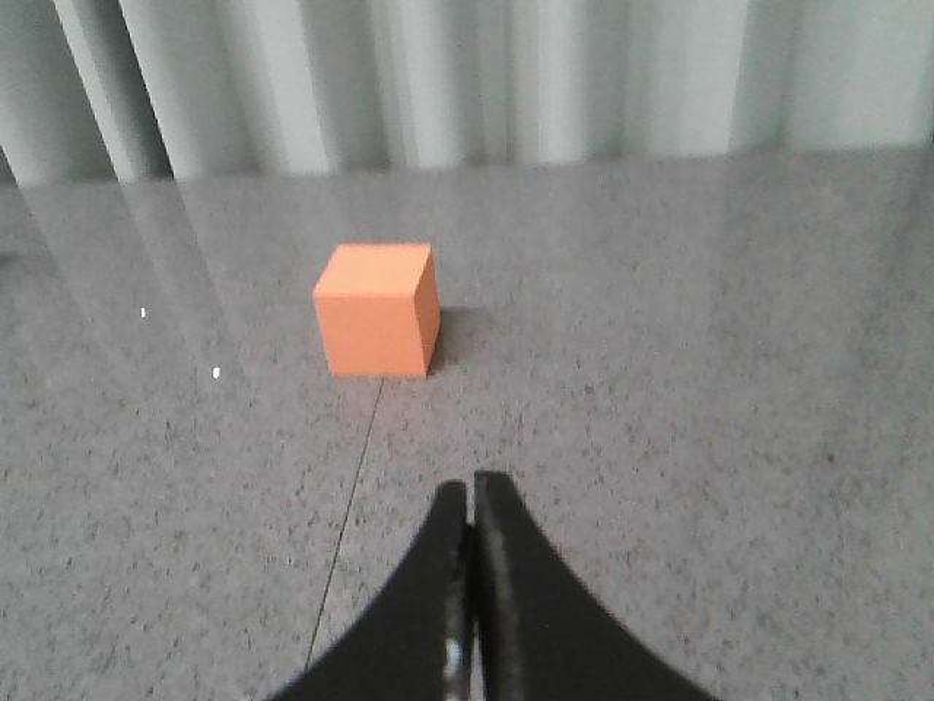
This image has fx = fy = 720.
Does a 30 mm opening suffice to grasp the orange cube at (377, 305) across its width?
a) Yes
b) No
-> b
Tell me how far into the scene the orange cube at (377, 305) sits, measured from the camera.
a) 267 mm
b) 412 mm
-> b
